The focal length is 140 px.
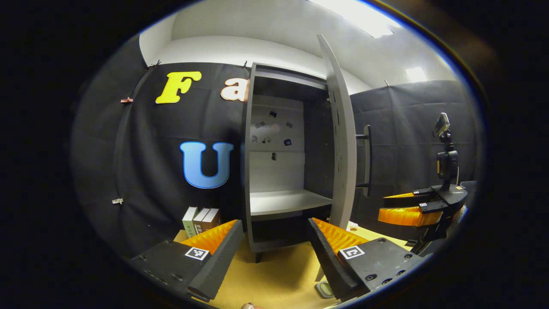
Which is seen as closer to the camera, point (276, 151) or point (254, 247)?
point (254, 247)

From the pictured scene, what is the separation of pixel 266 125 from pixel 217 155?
37.0 cm

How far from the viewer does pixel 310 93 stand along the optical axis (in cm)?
65.2

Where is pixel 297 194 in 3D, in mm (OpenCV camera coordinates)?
(127, 227, 680)

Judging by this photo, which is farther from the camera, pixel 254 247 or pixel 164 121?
pixel 164 121

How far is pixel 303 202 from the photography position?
53.7 centimetres

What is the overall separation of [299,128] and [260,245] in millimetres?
739

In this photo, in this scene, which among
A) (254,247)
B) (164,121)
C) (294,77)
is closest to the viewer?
(254,247)

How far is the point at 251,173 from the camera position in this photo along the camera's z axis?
720 mm

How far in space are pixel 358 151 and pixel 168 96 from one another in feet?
5.288

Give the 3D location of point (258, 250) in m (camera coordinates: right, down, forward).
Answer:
(-0.054, 0.410, 0.403)

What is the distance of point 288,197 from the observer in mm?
625

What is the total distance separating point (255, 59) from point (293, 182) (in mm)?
1276

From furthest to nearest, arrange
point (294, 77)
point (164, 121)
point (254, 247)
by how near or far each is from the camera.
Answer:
point (164, 121) → point (294, 77) → point (254, 247)

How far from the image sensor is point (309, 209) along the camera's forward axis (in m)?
0.696

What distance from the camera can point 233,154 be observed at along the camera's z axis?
2.816ft

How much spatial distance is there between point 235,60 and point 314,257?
5.497 feet

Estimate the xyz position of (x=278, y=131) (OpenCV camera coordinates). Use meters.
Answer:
(0.031, -0.160, 0.772)

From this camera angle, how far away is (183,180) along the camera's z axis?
700mm

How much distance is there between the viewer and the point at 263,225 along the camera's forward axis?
620 millimetres

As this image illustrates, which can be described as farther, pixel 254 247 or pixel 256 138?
pixel 256 138

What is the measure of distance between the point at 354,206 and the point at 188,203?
1340 millimetres

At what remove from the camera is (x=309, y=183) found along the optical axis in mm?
751
